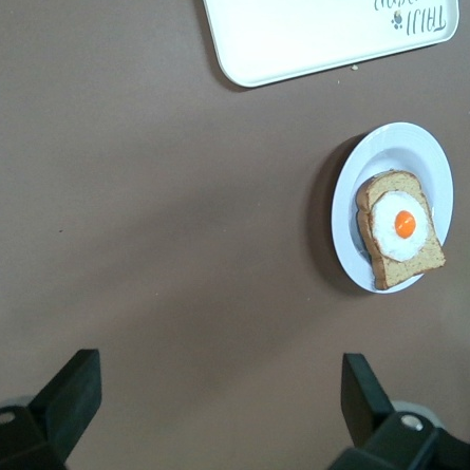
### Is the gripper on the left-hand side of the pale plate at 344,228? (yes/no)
yes

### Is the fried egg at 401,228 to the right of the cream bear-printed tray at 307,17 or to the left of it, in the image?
right

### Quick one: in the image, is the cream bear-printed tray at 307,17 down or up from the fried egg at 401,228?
up

